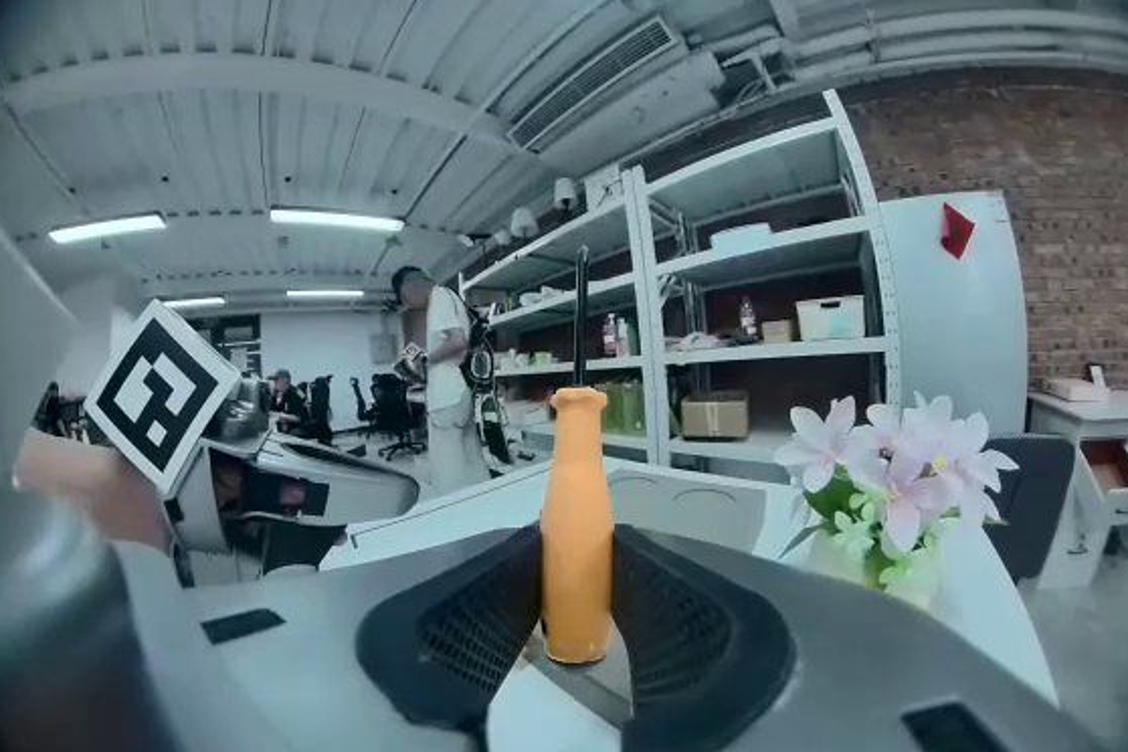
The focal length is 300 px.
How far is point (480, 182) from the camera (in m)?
2.592
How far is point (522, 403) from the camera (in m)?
2.293
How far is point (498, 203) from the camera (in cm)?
302.9
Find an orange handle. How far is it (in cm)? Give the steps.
Pixel: (577, 510)
Edge pixels: (542, 525), (613, 525)
Size in the image = 613 - 542 = 71 px
Actual size ~ 2.5 cm
Distance from the camera = focal length * actual size / size in the image = 300 * 2.5 / 71 = 10.6 cm
